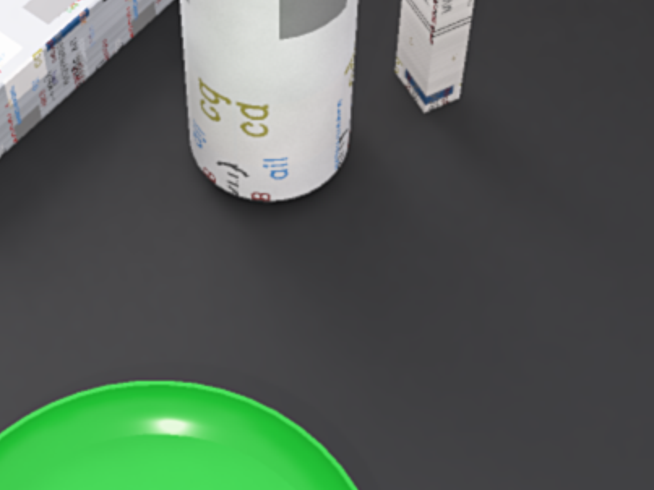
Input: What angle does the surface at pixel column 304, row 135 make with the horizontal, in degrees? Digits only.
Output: 90
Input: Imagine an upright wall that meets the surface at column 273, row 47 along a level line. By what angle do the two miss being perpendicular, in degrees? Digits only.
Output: 90
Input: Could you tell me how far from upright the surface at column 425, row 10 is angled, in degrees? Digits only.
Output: 0
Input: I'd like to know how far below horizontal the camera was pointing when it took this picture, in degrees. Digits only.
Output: 57
